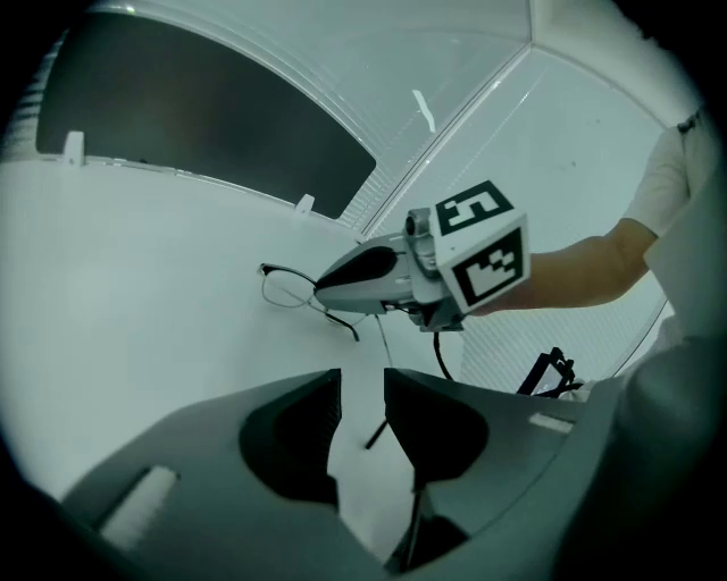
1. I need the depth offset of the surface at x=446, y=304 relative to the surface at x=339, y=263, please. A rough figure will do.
about -64 millimeters
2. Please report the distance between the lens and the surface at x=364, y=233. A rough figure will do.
about 751 millimeters
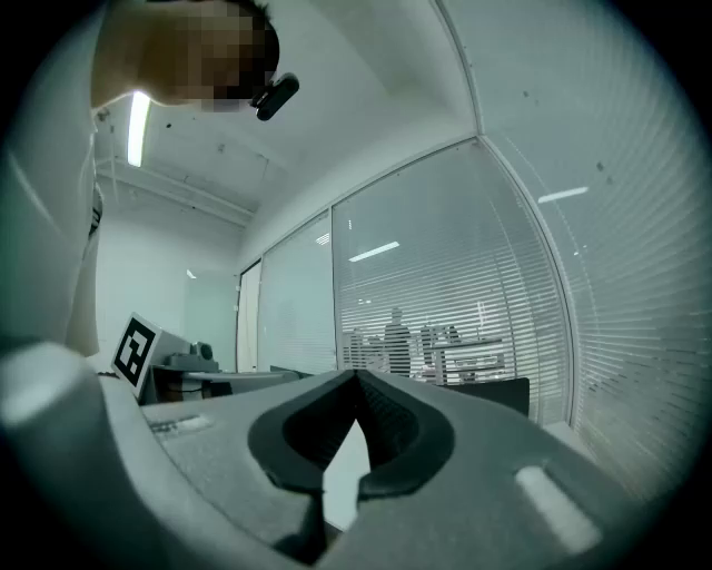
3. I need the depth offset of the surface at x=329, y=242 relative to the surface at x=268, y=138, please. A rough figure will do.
about -343 millimeters
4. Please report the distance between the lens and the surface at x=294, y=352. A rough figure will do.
about 1290 millimeters
